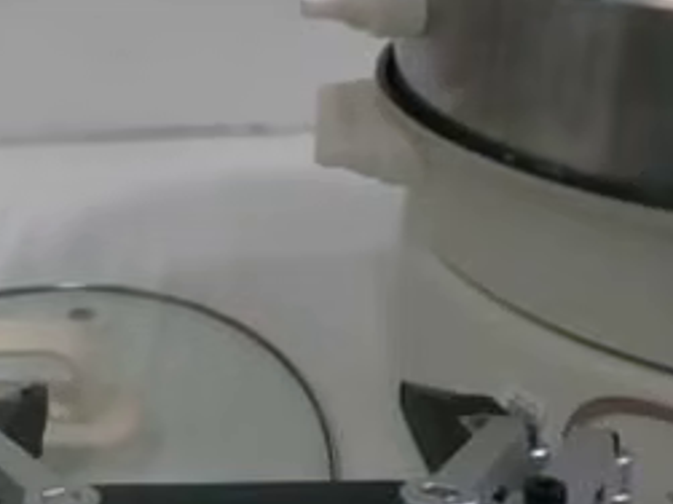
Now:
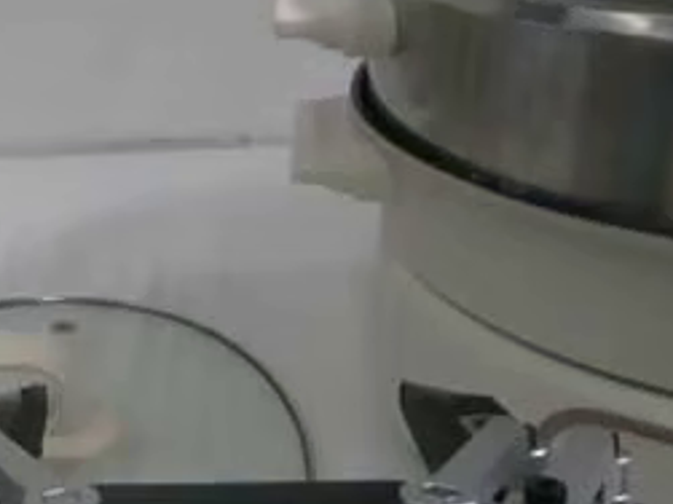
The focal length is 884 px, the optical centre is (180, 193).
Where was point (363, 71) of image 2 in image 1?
[389, 53]
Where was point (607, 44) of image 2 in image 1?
[644, 19]
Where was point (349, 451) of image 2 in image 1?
[370, 444]
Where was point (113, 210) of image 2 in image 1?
[129, 198]
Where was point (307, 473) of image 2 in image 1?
[326, 466]
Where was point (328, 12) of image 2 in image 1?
out of view
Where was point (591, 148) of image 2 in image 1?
[628, 128]
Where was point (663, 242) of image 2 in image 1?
out of view
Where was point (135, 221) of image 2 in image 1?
[150, 208]
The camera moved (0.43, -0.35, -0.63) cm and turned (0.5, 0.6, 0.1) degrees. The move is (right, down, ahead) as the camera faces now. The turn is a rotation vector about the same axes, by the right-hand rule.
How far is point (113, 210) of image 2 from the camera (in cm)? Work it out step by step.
Same point in image 1: (129, 198)
Lens distortion: small
Without the rotation = (129, 198) rotated by (-0.5, -0.6, -0.1) degrees = (120, 206)
Disparity in x = 120 - 113 = 7 px, too small to triangulate
Depth ≈ 62.9 cm
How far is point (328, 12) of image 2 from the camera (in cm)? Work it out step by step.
Same point in image 1: out of view, so can't triangulate
Depth ≈ 32.8 cm
